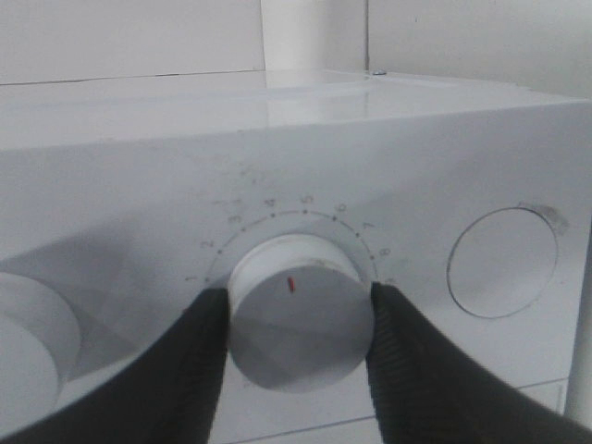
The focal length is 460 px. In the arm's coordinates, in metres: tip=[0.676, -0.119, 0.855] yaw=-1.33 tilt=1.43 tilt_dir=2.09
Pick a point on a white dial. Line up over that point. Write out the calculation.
White dial: at (298, 319)
Where the gripper would land: (296, 324)
Offset right in the image ≈ 0.006 m
Offset up in the image ≈ 0.010 m
Image right, in the arm's axes = (cos(yaw), sin(yaw)) = (cos(-1.33), sin(-1.33)) = (0.238, -0.971)
Image up, in the arm's axes = (-sin(yaw), cos(yaw)) = (0.971, 0.238)
Move = offset right × image right + offset up × image up = 0.006 × (0.238, -0.971) + 0.010 × (0.971, 0.238) = (0.011, -0.003) m
New position = tip + move = (0.676, -0.119) + (0.011, -0.003) = (0.687, -0.122) m
Length of the move = √(0.011² + (-0.003)²) = 0.011 m
Lined up before the move (within 0.02 m)? 0.011 < 0.02, so yes
